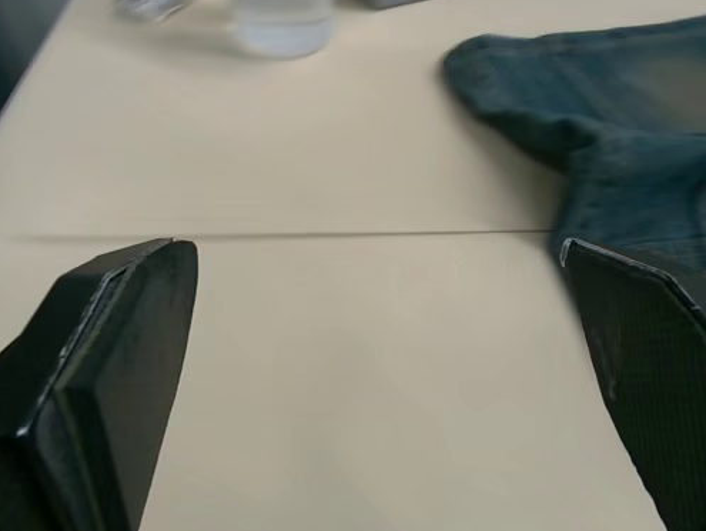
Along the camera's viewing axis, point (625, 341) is 0.080 m out.
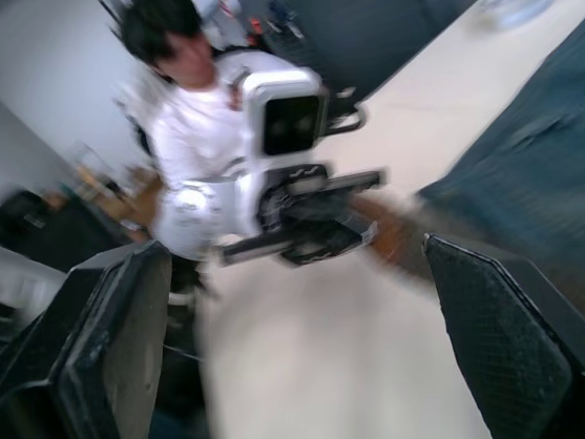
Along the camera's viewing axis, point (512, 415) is 0.069 m out.
